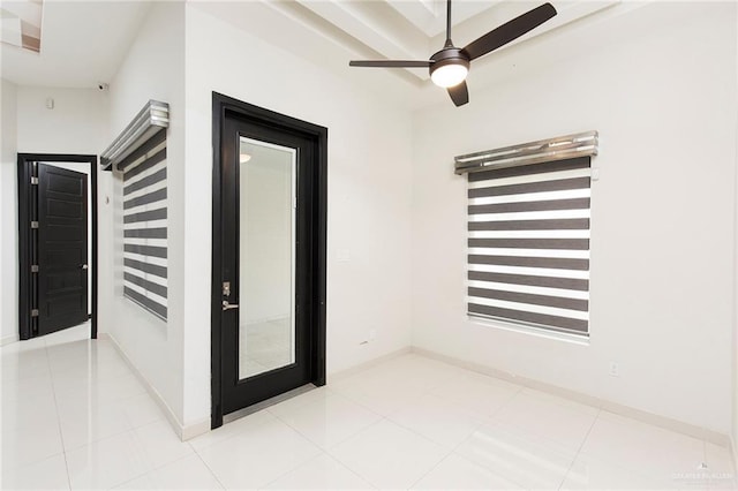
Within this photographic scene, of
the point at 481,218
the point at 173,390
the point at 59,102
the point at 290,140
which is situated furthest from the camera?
the point at 59,102

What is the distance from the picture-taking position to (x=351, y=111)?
3.76m

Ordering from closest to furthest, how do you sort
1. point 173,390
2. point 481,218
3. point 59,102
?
1. point 173,390
2. point 481,218
3. point 59,102

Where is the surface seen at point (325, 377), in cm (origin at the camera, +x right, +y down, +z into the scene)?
(-43, 132, 349)

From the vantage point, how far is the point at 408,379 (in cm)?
367

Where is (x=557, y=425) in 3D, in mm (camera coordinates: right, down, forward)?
(1486, 1422, 2760)

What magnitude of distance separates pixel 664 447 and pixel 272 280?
10.7 feet

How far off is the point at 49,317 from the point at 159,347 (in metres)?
3.58

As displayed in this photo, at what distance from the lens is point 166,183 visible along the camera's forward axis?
2.82m

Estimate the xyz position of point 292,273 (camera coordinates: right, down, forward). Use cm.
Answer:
(-73, 27, 335)

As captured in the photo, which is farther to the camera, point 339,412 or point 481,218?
point 481,218

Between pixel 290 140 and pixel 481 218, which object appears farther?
pixel 481 218

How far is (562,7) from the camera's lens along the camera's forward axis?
8.32 feet

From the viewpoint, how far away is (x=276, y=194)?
320 cm

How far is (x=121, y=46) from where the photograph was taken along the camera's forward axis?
3656 millimetres

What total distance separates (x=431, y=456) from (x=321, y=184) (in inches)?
96.4

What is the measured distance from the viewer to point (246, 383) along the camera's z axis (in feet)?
9.68

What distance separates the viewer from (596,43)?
2.96m

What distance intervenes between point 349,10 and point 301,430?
3223mm

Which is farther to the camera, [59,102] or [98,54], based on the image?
[59,102]

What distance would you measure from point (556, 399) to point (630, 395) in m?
0.57

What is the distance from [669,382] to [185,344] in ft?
12.1

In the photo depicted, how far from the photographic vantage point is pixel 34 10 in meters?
3.31
